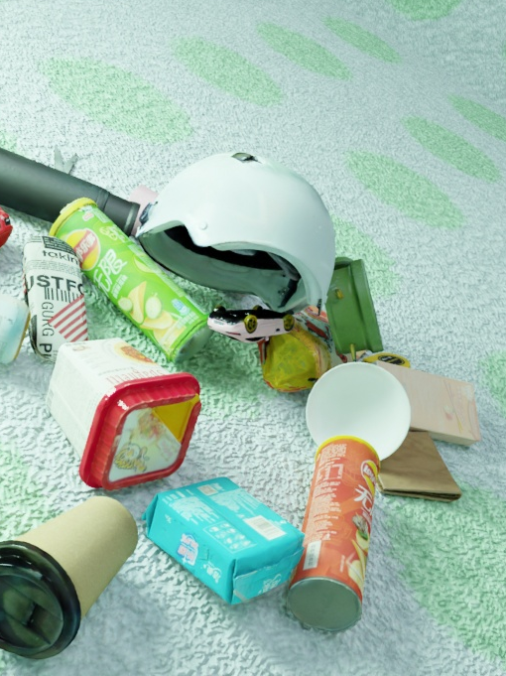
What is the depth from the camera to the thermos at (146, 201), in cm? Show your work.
Edges: (133, 188), (196, 280)
Real size across the line of sight ≈ 15.0 cm
Size in the image = sqrt((196 - 133)^2 + (280 - 188)^2) = 112 px
Focal length ≈ 910 px
Depth = focal length * real size / size in the image = 910 * 15.0 / 112 = 121.9 cm
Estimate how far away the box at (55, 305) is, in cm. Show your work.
Edges: (38, 235), (51, 359)
Real size across the line of sight ≈ 13.4 cm
Size in the image = sqrt((51 - 38)^2 + (359 - 235)^2) = 125 px
Depth = focal length * real size / size in the image = 910 * 13.4 / 125 = 97.6 cm
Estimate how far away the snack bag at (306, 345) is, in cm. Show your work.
Edges: (263, 378), (334, 319)
Real size across the line of sight ≈ 11.8 cm
Size in the image = sqrt((334 - 263)^2 + (378 - 319)^2) = 92 px
Depth = focal length * real size / size in the image = 910 * 11.8 / 92 = 116.7 cm
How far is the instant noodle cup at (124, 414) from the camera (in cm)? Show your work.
Edges: (49, 410), (200, 410)
Real size across the line of sight ≈ 14.4 cm
Size in the image = 200 - 49 = 151 px
Depth = focal length * real size / size in the image = 910 * 14.4 / 151 = 86.8 cm
